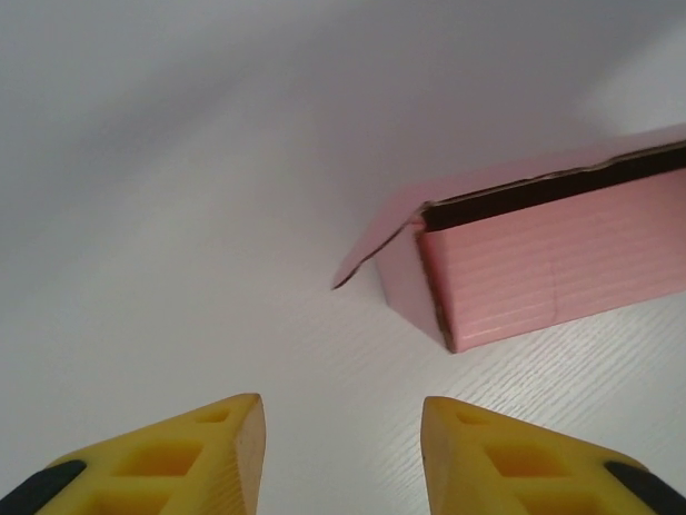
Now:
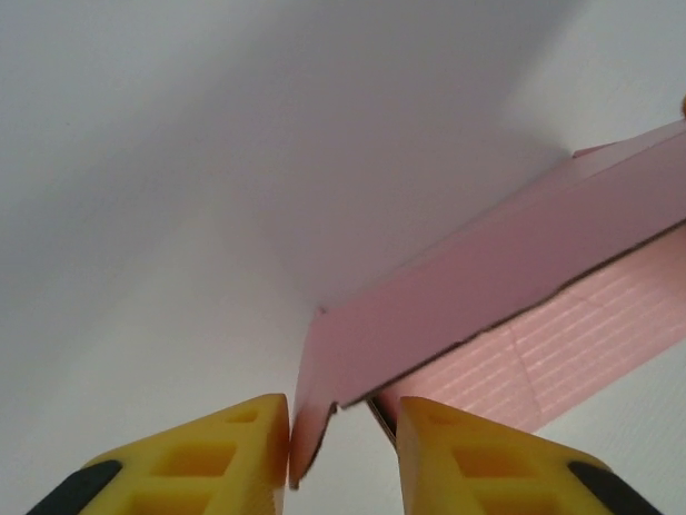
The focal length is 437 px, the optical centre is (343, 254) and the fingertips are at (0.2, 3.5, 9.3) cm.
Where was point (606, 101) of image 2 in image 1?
[671, 113]
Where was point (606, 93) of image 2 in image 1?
[673, 106]
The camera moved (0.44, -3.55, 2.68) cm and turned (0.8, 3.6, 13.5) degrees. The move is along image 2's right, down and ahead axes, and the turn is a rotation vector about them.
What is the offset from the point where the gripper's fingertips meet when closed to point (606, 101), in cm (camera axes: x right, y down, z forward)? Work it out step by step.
In image 1: (671, 113)
Lens distortion: small
With the camera's turn undone = (671, 113) rotated by (-0.8, -3.6, -13.5) degrees = (590, 59)
Disparity in y = 59 - 101 = -42 px
Pixels from centre = 59 - 254 = -195 px
Depth = (focal length × move down - pixels from centre × move ahead) / disparity = (437 × (-3.55) - (-195) × 2.68) / (-42) = (-1551.35 - (-522.6)) / (-42) = -1028.75 / (-42) = 24.5 cm
Right of the camera ≈ 14.9 cm
Down from the camera ≈ -8.7 cm
From the fingertips = (right, down, depth) - fingertips = (14.9, -8.7, 24.5) - (0.2, 3.5, 9.3) = (14.7, -12.2, 15.2) cm
Would closing now pinch that exact spot? no
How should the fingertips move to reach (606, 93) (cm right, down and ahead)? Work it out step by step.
In image 1: (673, 106)
Lens distortion: small
With the camera's turn undone = (673, 106) rotated by (-0.8, -3.6, -13.5) degrees = (590, 52)
Disparity in y = 52 - 93 = -41 px
Pixels from centre = 52 - 254 = -202 px
Depth = (focal length × move down - pixels from centre × move ahead) / disparity = (437 × (-3.55) - (-202) × 2.68) / (-41) = (-1551.35 - (-541.36)) / (-41) = -1009.99 / (-41) = 24.6 cm
Right of the camera ≈ 15.0 cm
Down from the camera ≈ -9.2 cm
From the fingertips = (right, down, depth) - fingertips = (15.0, -9.2, 24.6) - (0.2, 3.5, 9.3) = (14.8, -12.7, 15.3) cm
Would closing now pinch that exact spot? no
